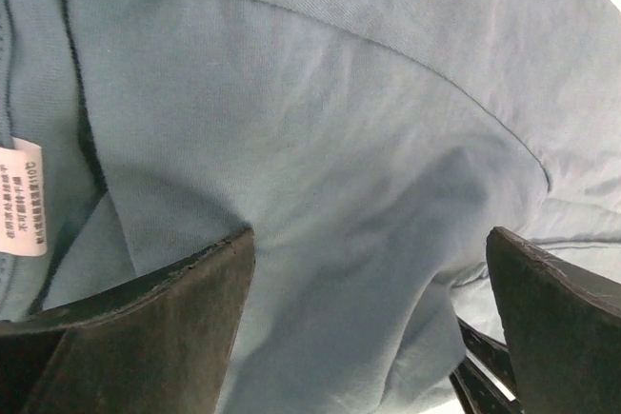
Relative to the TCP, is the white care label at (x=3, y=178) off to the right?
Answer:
no
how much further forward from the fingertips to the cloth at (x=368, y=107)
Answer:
0.043 metres in the pointing direction.
